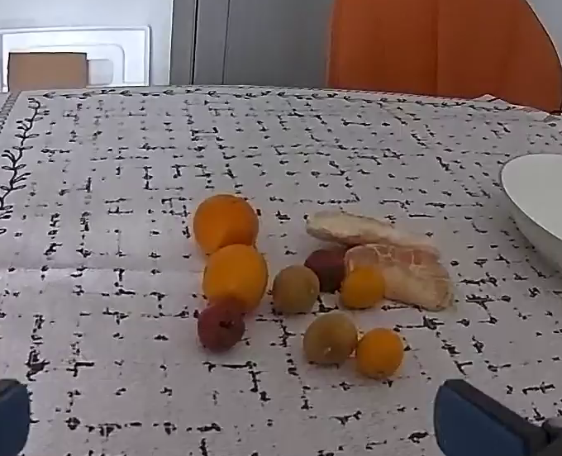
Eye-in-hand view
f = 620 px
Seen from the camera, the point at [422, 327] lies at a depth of 13.6 inches.
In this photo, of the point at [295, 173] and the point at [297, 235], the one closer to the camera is the point at [297, 235].
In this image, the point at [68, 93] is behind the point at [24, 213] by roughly 9.0 inches.
